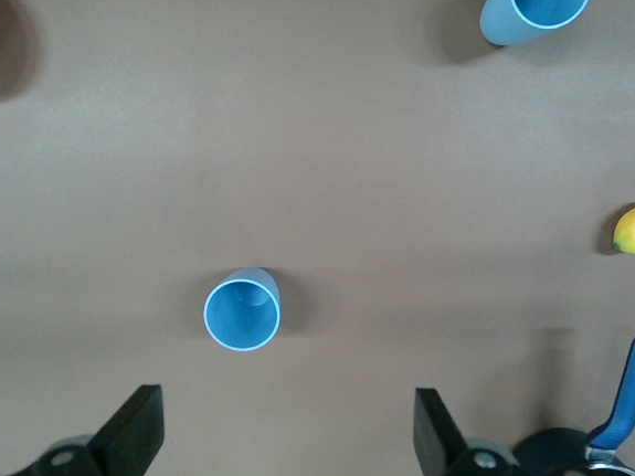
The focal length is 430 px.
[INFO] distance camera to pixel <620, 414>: 19 inches
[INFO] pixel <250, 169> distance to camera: 21 inches
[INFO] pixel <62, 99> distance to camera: 20 inches
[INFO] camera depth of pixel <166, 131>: 20 inches
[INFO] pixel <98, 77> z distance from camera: 20 inches
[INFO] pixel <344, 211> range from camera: 21 inches
